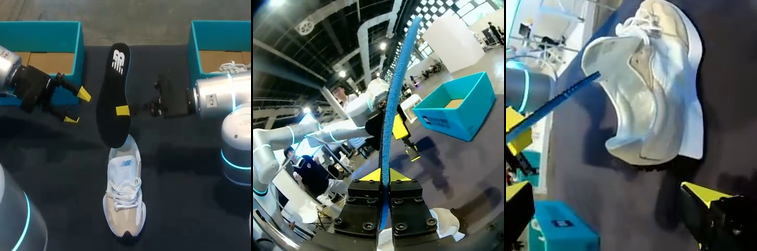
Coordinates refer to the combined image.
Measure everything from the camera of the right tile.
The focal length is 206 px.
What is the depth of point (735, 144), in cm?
20.8
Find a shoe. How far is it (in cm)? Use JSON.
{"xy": [652, 94], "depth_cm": 22.8}
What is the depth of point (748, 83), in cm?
20.1
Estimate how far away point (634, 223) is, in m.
0.346
